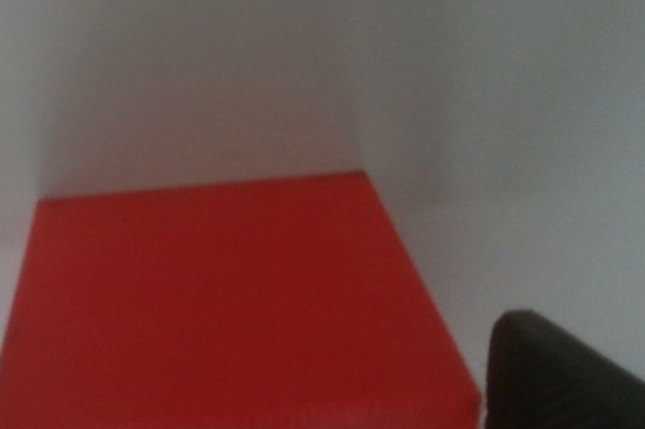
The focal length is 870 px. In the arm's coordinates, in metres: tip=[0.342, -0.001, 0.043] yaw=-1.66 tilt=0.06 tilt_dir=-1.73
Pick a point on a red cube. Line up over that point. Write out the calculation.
Red cube: pixel (232, 378)
Spot straight below the gripper: (222, 293)
Offset right in the image ≈ -0.002 m
Offset up in the image ≈ 0.016 m (measured in the arm's xy plane; from this camera angle, the point appears below the landing spot)
Image right, in the arm's axes = (cos(yaw), sin(yaw)) = (cos(-1.66), sin(-1.66)) = (-0.089, -0.996)
Image up, in the arm's axes = (-sin(yaw), cos(yaw)) = (0.996, -0.089)
Move = offset right × image right + offset up × image up = -0.002 × (-0.089, -0.996) + 0.016 × (0.996, -0.089) = (0.016, 0.001) m
Goal = tip + move = (0.342, -0.001) + (0.016, 0.001) = (0.358, 0.000) m
Distance to move = √(0.016² + 0.001²) = 0.016 m
Lined up before moving (within 0.02 m)? 0.016 < 0.02, so yes
